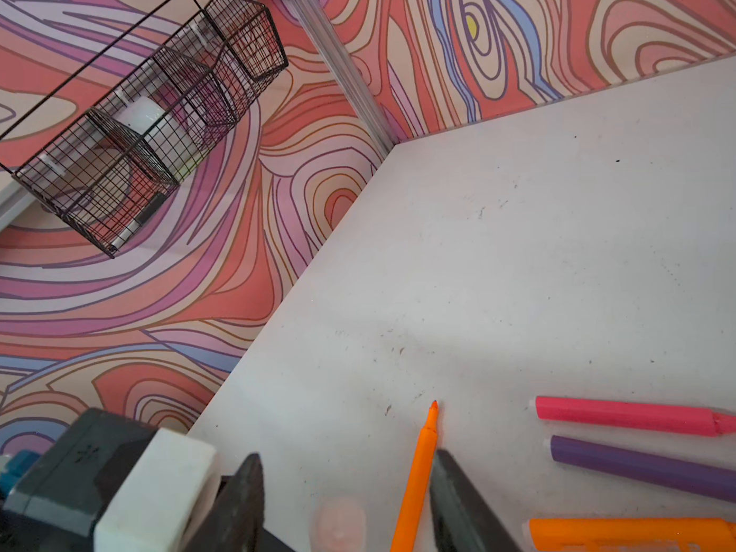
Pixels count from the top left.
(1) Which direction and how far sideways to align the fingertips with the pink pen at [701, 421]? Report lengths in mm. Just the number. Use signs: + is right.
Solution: +210
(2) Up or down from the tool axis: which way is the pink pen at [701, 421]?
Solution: down
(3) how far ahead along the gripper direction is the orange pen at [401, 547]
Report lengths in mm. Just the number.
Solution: 84
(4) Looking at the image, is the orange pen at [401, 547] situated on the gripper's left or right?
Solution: right
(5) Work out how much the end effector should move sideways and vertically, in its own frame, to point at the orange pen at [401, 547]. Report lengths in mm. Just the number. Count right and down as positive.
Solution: (+47, +201)
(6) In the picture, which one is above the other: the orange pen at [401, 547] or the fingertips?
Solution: the fingertips
